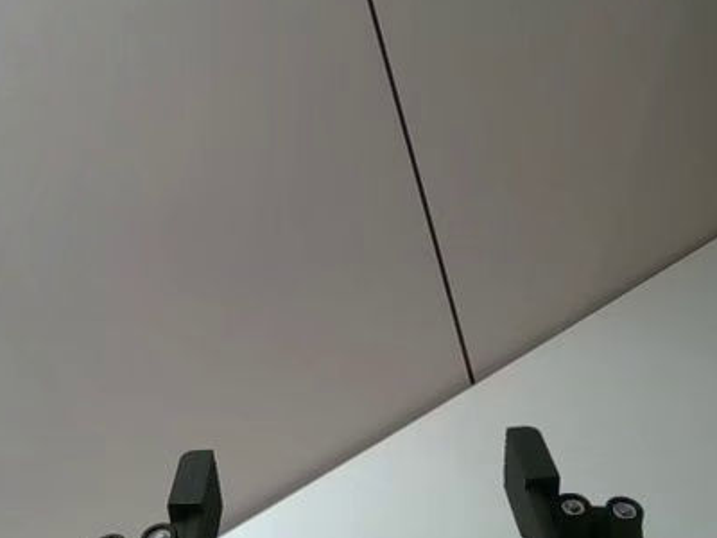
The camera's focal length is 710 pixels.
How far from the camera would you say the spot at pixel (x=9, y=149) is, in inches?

about 15.9 inches

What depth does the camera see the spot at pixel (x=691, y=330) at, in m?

about 0.601 metres

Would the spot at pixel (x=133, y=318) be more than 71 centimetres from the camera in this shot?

no

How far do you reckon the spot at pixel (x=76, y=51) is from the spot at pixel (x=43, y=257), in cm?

about 12.6 centimetres

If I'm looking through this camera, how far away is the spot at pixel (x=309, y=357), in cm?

about 52.8 centimetres

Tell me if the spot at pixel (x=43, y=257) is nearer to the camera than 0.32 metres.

no

